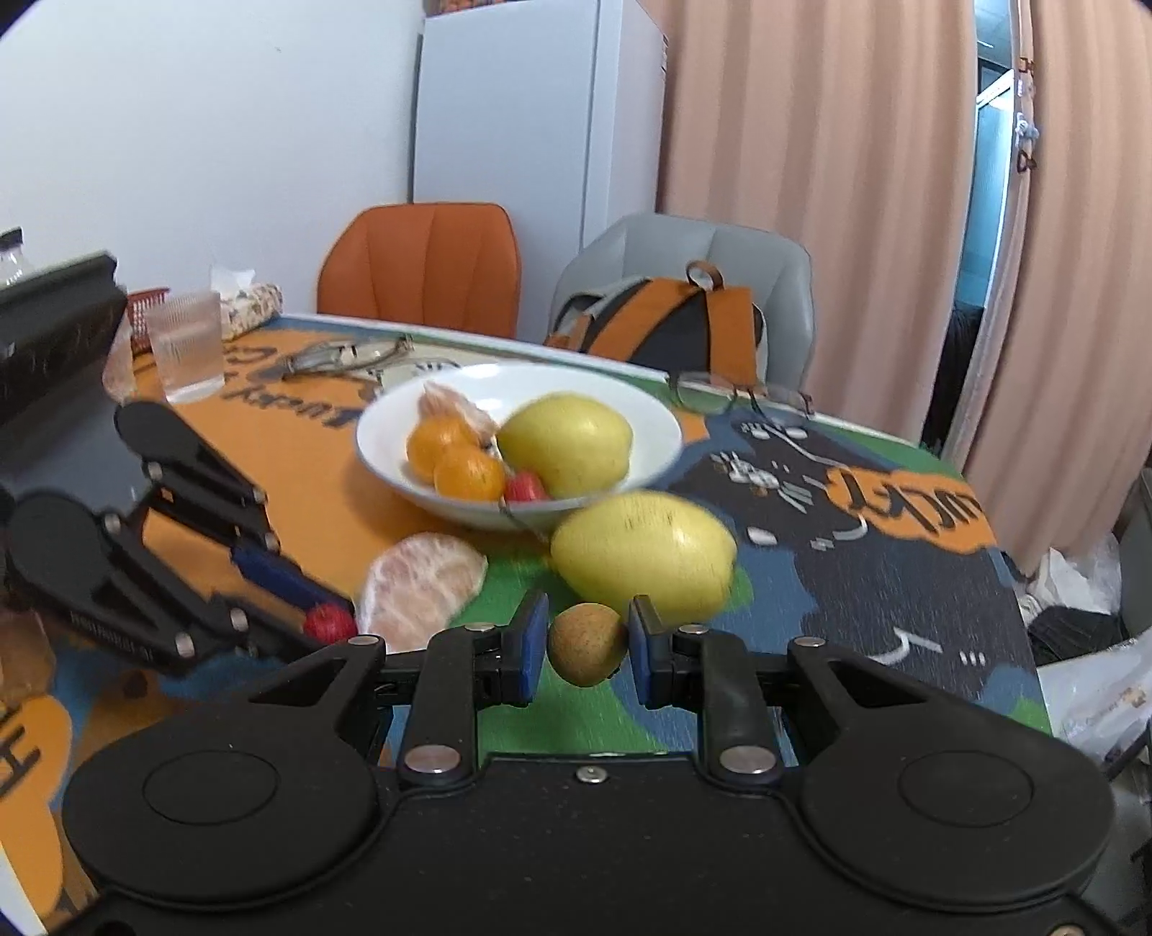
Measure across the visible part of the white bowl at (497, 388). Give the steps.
Real size: about 19.1 cm
Edge pixels: (357, 446), (682, 446)
Size in the image = 682 - 357 = 325 px
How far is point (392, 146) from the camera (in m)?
1.114
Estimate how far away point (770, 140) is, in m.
1.240
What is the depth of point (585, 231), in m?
1.111
